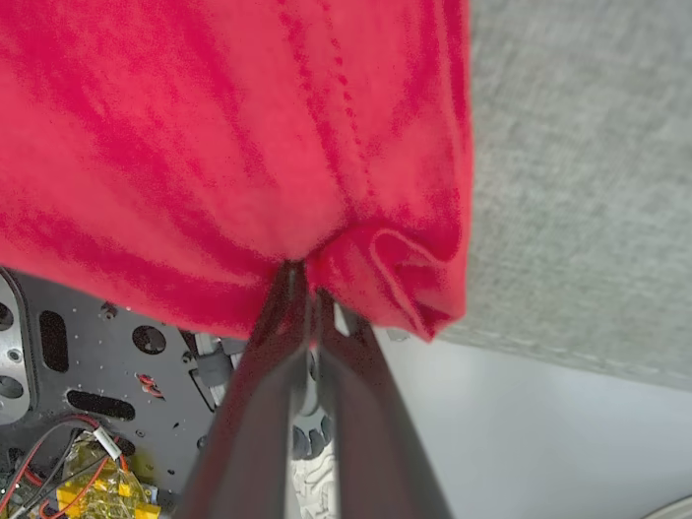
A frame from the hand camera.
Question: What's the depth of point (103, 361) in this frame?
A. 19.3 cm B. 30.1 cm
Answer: B

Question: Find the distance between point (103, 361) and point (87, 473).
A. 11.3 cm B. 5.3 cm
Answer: A

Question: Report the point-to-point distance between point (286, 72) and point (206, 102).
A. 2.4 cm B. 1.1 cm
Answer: A

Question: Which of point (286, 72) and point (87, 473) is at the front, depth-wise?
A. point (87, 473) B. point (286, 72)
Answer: B

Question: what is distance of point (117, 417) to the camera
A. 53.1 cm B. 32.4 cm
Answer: B

